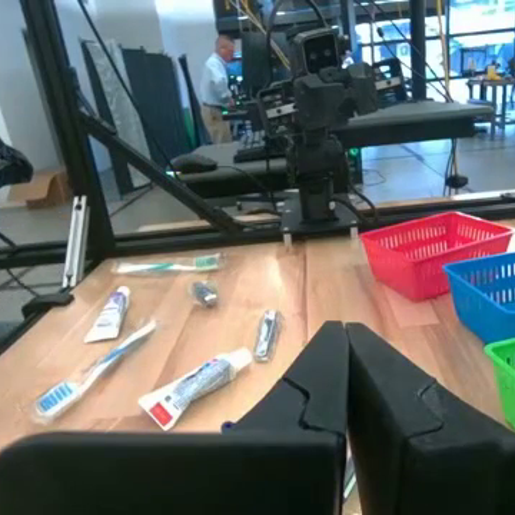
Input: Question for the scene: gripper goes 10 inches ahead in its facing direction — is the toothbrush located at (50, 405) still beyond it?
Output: no
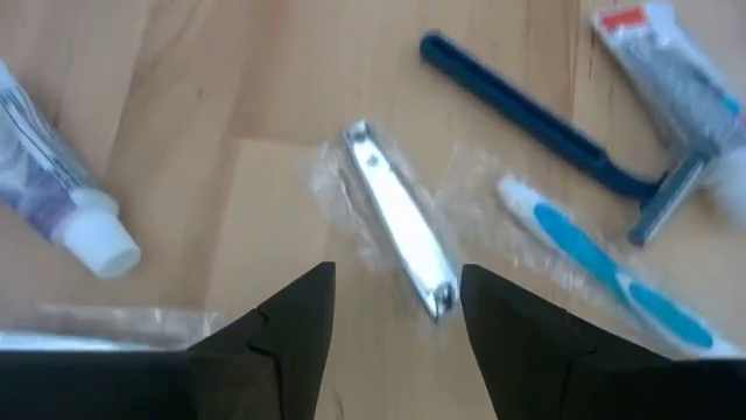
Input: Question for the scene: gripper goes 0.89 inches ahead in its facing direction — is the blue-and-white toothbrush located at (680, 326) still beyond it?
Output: no
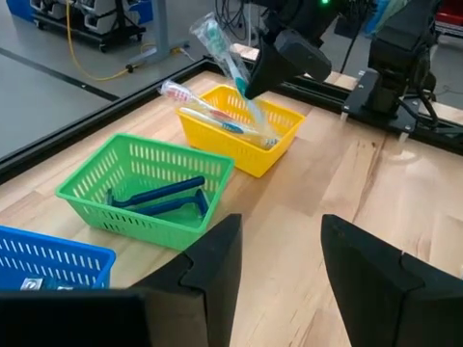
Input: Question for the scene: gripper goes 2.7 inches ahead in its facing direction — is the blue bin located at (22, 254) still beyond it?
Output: yes
